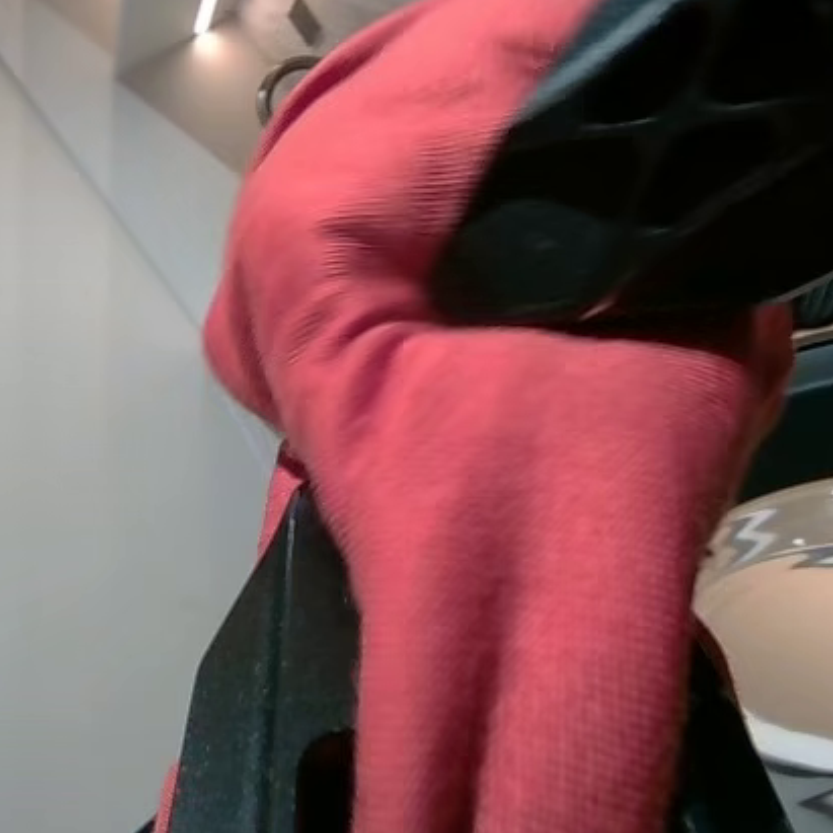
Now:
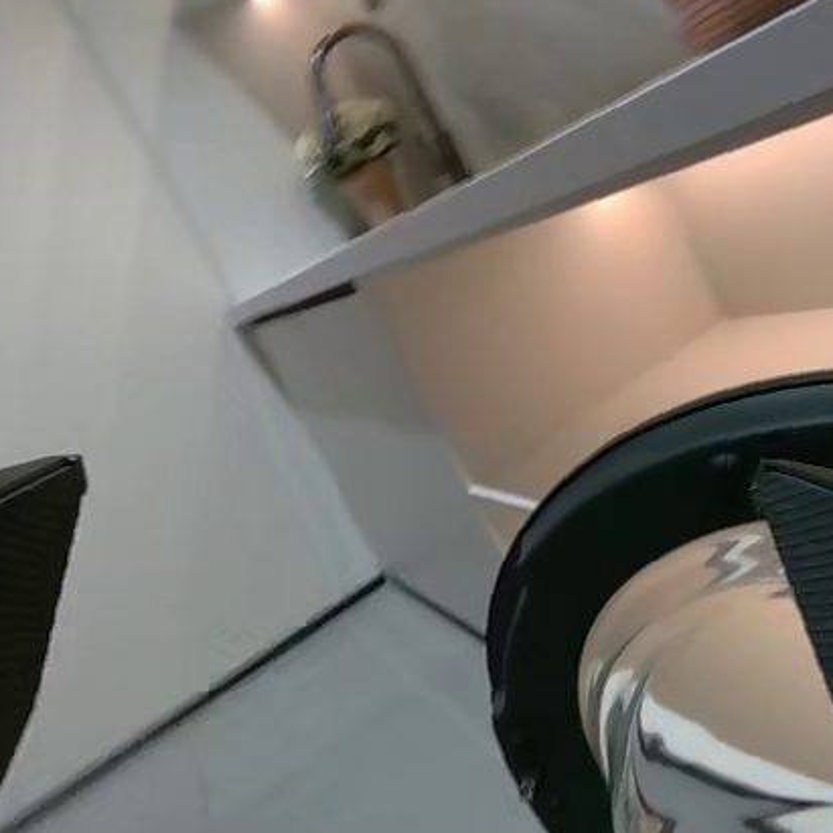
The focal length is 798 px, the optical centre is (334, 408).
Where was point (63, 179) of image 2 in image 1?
[28, 247]
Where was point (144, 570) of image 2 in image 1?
[160, 627]
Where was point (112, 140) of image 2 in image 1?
[72, 203]
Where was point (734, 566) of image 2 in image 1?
[750, 543]
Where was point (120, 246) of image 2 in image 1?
[93, 306]
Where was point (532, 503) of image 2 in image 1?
hidden
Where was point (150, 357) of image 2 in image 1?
[138, 412]
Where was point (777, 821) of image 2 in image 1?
out of view
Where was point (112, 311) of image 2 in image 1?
[93, 371]
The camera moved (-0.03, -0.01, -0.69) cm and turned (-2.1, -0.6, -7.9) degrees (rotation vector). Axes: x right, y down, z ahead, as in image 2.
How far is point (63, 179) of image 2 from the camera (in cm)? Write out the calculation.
Match in image 1: (28, 247)
Lens distortion: small
Corrected for the turn = (28, 247) rotated by (2.1, 0.6, 7.9) degrees = (62, 177)
Parallax in y = 177 - 179 = -2 px, too small to triangulate
Estimated depth ≈ 159.3 cm
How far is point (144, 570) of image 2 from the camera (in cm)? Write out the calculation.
Match in image 1: (160, 627)
Lens distortion: small
Corrected for the turn = (160, 627) rotated by (2.1, 0.6, 7.9) degrees = (144, 570)
Parallax in x = 144 - 144 = 0 px, too small to triangulate
Estimated depth ≈ 171.5 cm
